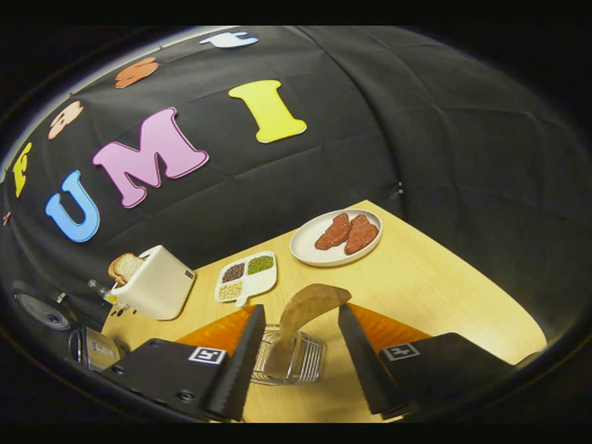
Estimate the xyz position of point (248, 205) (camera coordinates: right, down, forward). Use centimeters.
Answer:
(-14.0, -5.7, 57.1)

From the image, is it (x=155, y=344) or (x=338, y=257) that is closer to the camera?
(x=155, y=344)

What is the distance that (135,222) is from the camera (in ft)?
1.610

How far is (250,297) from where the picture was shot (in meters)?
0.322

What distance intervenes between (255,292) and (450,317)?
0.309 metres

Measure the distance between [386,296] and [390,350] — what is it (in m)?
0.176

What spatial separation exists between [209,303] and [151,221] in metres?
0.391

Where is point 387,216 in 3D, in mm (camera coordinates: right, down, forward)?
(191, -17, 378)

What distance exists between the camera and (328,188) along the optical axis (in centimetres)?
60.1

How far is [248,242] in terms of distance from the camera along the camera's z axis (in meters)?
0.629

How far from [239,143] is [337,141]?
0.284 metres

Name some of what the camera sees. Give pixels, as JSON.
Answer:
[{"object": "chopstick holder", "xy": [290, 360]}, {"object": "wooden spoon", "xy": [306, 309]}]

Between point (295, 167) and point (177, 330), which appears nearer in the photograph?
point (177, 330)

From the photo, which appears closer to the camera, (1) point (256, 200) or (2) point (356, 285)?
(2) point (356, 285)

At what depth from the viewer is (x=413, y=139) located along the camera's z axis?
505mm

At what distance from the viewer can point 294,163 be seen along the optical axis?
1.780ft

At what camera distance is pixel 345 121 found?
50.3cm

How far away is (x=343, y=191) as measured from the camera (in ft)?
2.026
